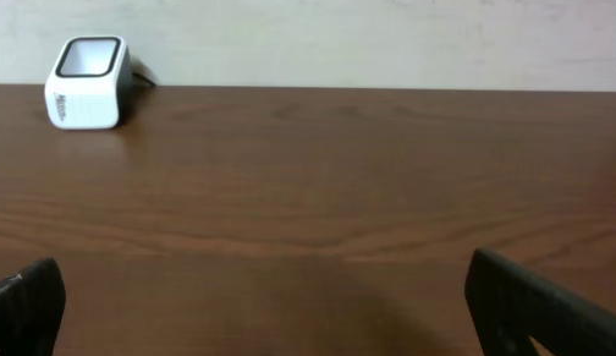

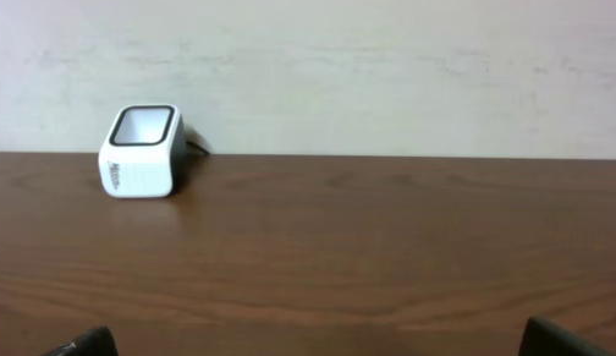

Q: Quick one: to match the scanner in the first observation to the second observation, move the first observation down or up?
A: down
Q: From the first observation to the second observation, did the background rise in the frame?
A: no
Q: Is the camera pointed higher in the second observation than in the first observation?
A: yes
